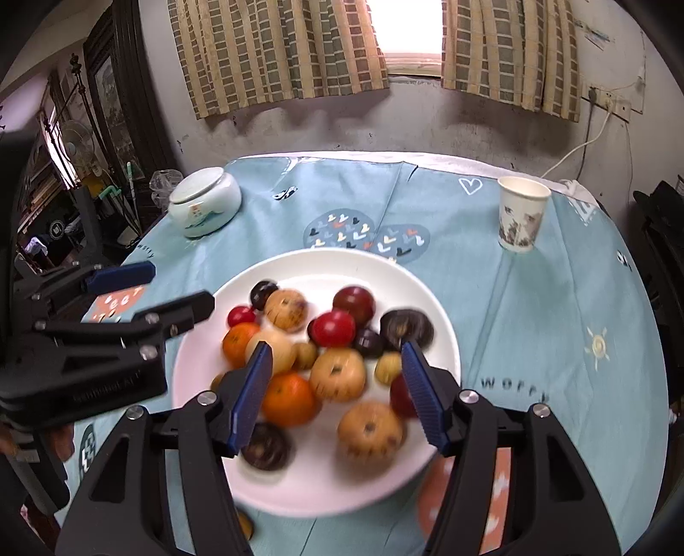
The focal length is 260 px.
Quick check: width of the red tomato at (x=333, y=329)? 34 mm
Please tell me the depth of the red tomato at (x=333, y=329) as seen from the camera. 198 mm
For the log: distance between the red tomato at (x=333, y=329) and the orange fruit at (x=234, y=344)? 89 mm
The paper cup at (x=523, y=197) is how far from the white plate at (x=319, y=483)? 339 mm
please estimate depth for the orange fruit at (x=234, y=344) 209 mm
